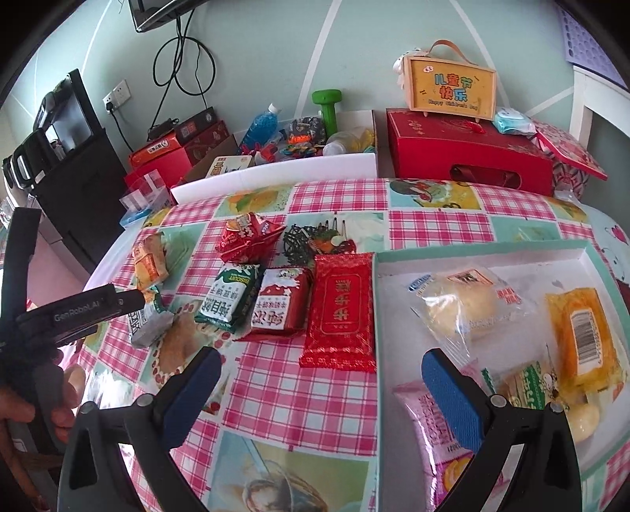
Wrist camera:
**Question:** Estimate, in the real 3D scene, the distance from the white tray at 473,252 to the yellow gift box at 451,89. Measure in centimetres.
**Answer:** 42 cm

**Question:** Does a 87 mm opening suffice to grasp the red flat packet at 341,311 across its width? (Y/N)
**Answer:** Y

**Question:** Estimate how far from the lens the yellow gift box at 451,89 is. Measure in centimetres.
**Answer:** 33 cm

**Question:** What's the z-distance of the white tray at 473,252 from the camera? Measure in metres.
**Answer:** 0.19 m

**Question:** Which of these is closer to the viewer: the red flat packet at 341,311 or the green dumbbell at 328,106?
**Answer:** The red flat packet

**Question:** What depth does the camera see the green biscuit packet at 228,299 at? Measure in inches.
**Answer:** 8 in

